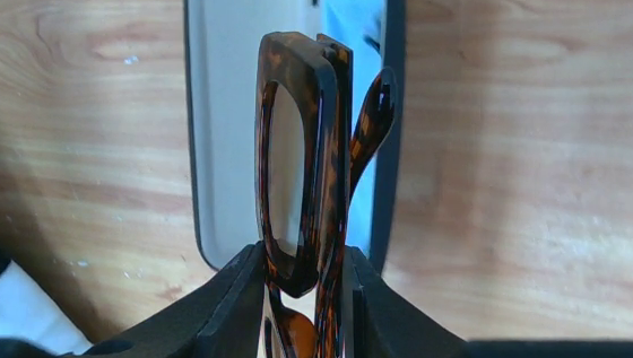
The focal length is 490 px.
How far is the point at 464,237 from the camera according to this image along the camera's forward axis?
24.1 centimetres

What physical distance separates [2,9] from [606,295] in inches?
14.99

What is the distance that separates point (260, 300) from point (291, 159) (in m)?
0.038

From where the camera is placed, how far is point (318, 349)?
135mm

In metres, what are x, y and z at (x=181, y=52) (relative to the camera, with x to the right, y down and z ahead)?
(-0.075, -0.070, 0.272)

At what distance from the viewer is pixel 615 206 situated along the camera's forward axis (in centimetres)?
21.3

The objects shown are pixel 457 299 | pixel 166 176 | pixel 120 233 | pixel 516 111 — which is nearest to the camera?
pixel 516 111

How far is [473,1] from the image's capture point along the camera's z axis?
21.3 cm

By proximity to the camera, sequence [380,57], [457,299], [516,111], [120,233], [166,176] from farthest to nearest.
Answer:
[120,233], [166,176], [457,299], [516,111], [380,57]

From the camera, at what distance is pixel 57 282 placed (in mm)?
356

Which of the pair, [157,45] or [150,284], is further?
[150,284]

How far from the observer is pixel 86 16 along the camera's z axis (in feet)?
0.944

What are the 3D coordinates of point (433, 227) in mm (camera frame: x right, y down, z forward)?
(59, 25, 246)

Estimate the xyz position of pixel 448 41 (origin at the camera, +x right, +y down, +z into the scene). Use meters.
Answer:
(0.060, -0.062, 0.221)

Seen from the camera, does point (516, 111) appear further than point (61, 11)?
No

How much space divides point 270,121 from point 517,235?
153 millimetres

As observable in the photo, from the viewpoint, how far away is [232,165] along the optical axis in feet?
0.755

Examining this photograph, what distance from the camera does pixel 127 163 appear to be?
0.305 meters

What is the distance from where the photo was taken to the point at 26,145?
0.332 meters

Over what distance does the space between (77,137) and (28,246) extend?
105mm

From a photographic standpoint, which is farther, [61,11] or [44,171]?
[44,171]

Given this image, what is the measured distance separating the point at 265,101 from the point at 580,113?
0.491 ft

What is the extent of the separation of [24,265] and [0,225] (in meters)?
0.035
